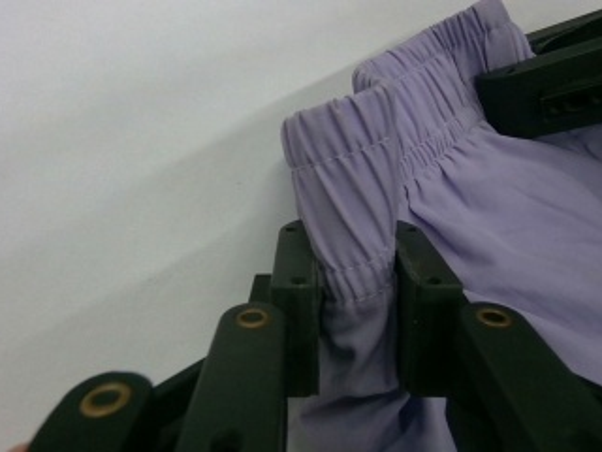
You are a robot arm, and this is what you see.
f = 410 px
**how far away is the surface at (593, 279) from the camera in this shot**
115 mm

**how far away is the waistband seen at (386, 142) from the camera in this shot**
84 mm

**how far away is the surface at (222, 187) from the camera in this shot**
122 mm

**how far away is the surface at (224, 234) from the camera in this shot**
116 mm

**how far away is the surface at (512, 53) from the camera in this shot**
113 mm

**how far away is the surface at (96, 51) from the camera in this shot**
134 mm

